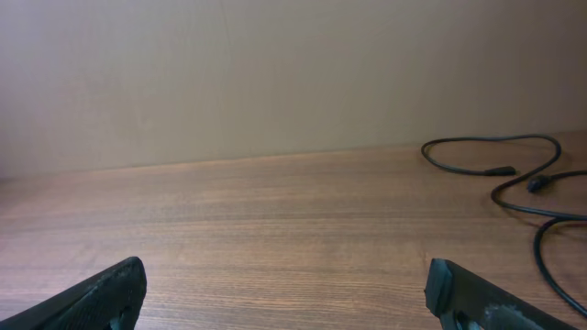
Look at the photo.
The point at (x=72, y=16) vs the point at (x=105, y=303): is the first one farther from the camera?
yep
Tell me how far into the scene the point at (x=81, y=100) sits, measured from the camera. (in cm) Just the number.
67
Ranking the point at (x=88, y=122) and the point at (x=371, y=27) by distance from the camera, which comes out farther?
point at (x=88, y=122)
how far away is the point at (x=561, y=38) from the camera in this shot
(in cm) Just the number.
48
What's the range from the camera to the point at (x=187, y=57) (cm)? Just the number.
59
how far apart the point at (x=187, y=57) and the point at (x=72, y=16)
(in cm) Just the number.
24
